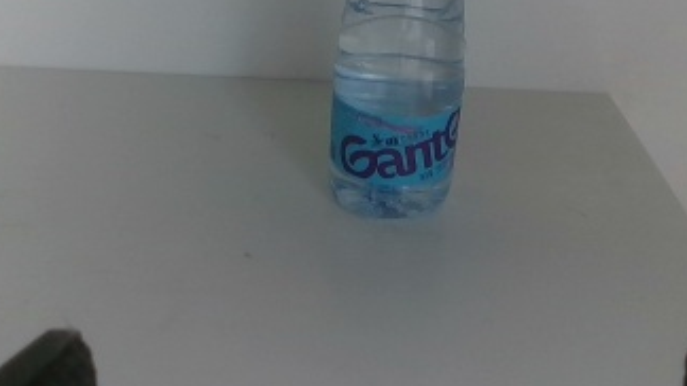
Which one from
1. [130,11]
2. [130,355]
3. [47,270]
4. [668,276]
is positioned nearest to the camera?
[130,355]

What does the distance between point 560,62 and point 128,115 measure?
0.300m

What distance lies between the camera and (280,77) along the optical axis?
663 mm

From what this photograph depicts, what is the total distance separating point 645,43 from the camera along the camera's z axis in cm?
66.7

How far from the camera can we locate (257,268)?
46.3 cm

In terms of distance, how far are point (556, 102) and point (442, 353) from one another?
30.2cm

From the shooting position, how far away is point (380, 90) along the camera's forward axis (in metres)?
0.474

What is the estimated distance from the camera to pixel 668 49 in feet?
2.201

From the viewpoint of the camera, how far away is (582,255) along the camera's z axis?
0.498m

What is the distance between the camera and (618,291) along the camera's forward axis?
0.472 metres

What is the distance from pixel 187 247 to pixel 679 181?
419 millimetres

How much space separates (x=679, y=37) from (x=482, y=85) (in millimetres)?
140

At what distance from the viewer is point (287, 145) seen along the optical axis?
579mm

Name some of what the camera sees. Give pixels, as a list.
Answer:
- water bottle (403, 54)

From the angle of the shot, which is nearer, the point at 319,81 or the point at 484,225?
the point at 484,225

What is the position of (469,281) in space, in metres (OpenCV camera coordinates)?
(0.061, 0.043, 0.470)

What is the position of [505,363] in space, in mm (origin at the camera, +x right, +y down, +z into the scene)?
(70, 73, 418)

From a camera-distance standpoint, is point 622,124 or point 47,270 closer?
point 47,270
